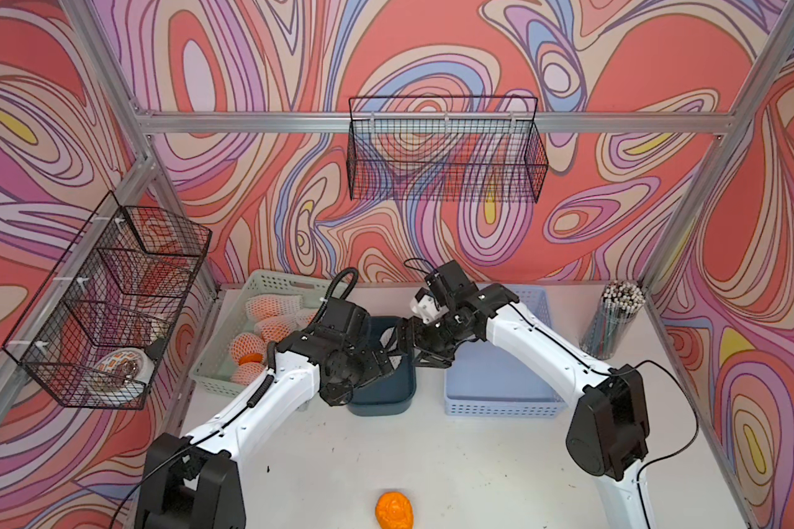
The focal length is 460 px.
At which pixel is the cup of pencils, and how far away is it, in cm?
(619, 303), 94.2 cm
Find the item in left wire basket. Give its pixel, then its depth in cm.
(124, 371), 71.5 cm
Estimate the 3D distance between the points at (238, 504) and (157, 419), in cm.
66.2
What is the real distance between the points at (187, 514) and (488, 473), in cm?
59.6
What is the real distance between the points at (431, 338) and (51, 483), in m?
0.647
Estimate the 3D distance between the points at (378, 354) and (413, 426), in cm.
25.6
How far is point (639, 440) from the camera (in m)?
0.585
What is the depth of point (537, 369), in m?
0.624
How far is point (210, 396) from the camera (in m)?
0.987
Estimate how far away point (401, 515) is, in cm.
80.3
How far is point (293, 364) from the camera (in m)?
0.582
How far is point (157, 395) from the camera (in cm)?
101.0
